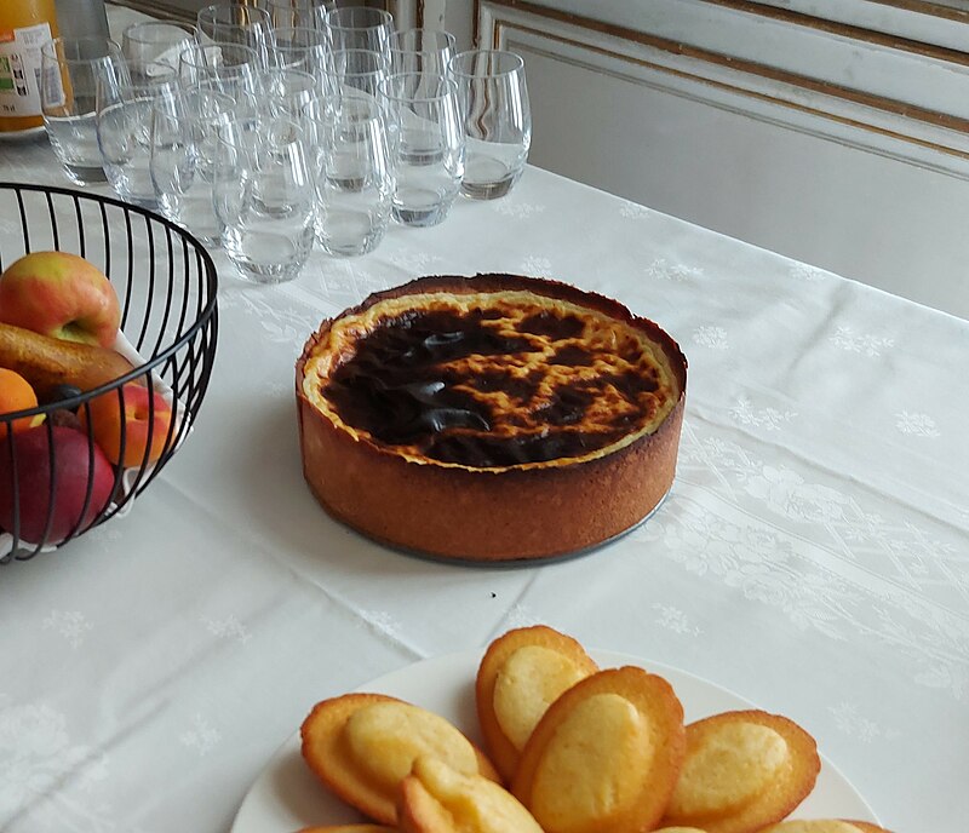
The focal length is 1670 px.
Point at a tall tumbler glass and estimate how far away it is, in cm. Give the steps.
Position in the image: (265, 199)
Endpoints: (258, 121), (271, 282)
Apparent size = √((271 − 258)² + (282 − 121)²) = 162 px
Actual size ≈ 11.2 cm
Distance from the camera = focal length × actual size / apparent size = 1670 × 11.2 / 162 = 115.5 cm
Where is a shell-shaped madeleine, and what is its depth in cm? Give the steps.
Position in the image: (380, 750)
Endpoints: (303, 745), (489, 762)
Apparent size = √((489 − 303)² + (762 − 745)²) = 187 px
Actual size ≈ 8.6 cm
Distance from the camera = focal length × actual size / apparent size = 1670 × 8.6 / 187 = 76.8 cm
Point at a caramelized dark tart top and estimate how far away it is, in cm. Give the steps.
Position in the image: (492, 378)
Endpoints: (307, 371), (681, 389)
Apparent size = √((681 − 307)² + (389 − 371)²) = 374 px
Actual size ≈ 22.4 cm
Distance from the camera = focal length × actual size / apparent size = 1670 × 22.4 / 374 = 100.0 cm
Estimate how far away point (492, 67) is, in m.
1.290
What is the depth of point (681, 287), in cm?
121.2
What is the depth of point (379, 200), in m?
1.228
